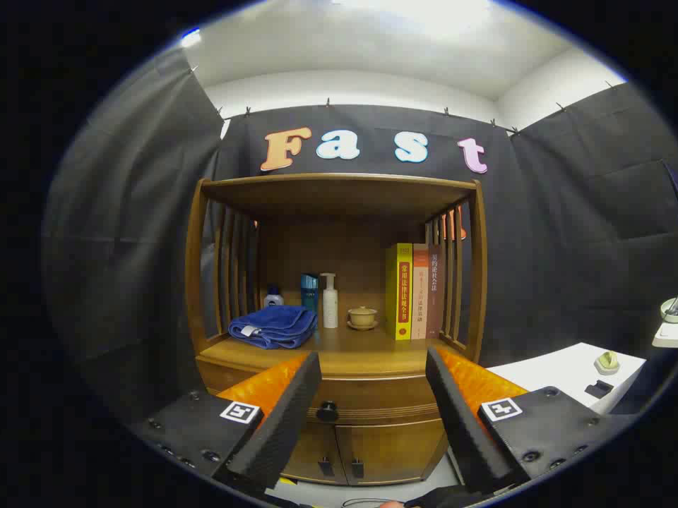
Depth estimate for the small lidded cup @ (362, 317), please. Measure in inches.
25.9
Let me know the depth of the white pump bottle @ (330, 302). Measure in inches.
27.6
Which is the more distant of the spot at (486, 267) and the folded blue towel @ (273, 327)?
folded blue towel @ (273, 327)
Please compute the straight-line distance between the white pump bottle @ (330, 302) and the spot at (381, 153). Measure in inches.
38.4
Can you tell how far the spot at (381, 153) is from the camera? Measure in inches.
46.0
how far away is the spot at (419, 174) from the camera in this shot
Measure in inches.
45.0
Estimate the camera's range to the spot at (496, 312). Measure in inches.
40.1
